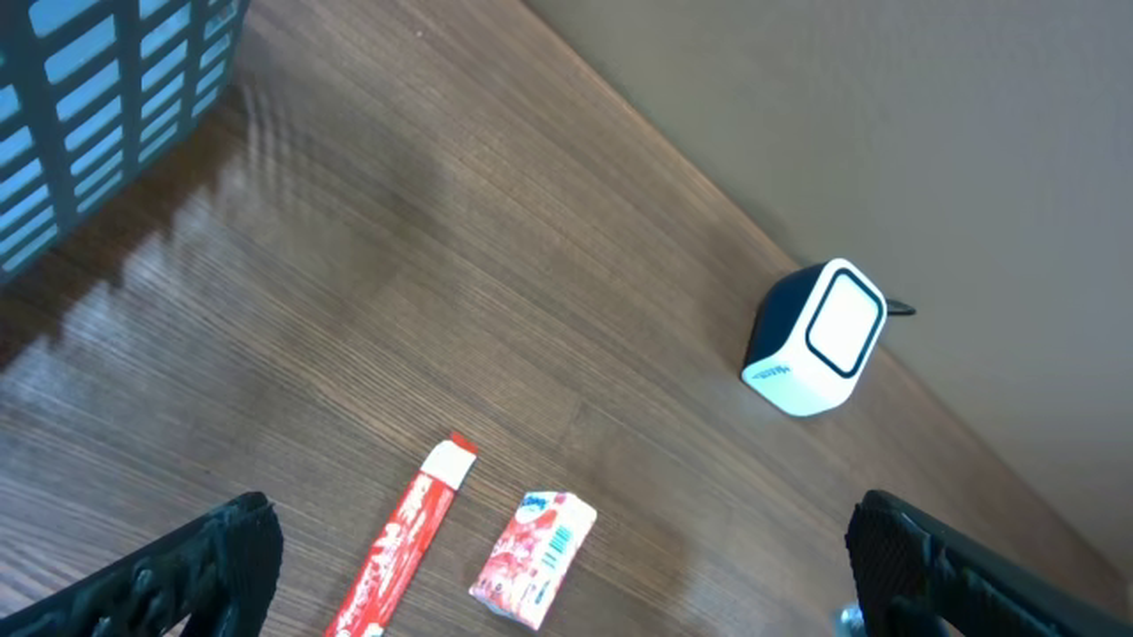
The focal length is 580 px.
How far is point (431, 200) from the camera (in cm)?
40.6
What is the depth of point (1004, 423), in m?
0.689
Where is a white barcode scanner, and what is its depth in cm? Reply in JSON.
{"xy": [820, 321], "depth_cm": 49.1}
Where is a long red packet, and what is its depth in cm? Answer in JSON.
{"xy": [408, 533], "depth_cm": 33.2}
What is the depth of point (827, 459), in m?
0.562
